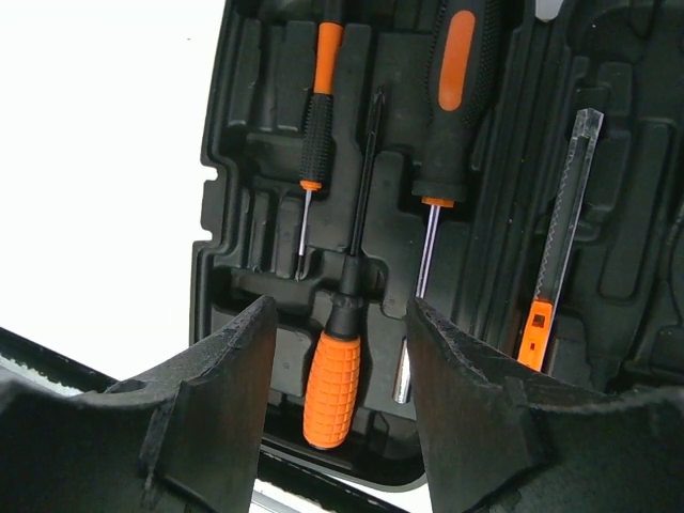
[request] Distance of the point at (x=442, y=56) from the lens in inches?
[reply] 6.8 in
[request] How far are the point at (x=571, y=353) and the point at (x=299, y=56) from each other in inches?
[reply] 7.3 in
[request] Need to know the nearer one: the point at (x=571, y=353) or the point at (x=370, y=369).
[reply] the point at (x=571, y=353)
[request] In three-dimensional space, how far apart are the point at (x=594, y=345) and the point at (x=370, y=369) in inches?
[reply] 4.1 in
